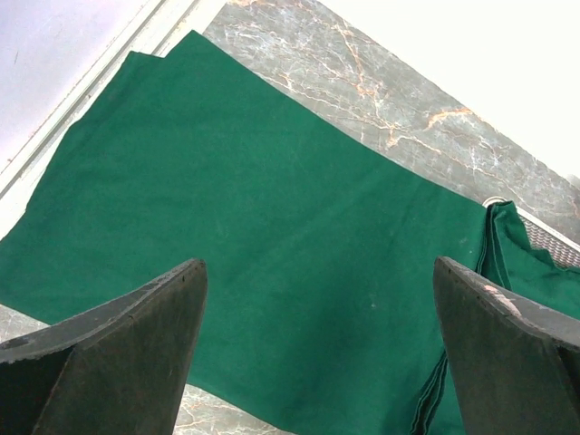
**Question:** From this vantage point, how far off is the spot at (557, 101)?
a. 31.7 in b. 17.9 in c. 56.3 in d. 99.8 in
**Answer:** b

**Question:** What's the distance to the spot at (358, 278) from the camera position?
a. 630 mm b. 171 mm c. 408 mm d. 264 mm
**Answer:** c

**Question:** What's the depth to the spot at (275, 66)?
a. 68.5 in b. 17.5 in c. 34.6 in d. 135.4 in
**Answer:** b

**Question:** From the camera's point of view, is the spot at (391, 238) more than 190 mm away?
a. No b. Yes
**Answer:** b

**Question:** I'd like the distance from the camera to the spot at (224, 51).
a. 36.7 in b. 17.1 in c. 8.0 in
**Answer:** b

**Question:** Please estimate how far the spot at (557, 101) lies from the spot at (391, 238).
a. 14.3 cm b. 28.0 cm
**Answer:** b

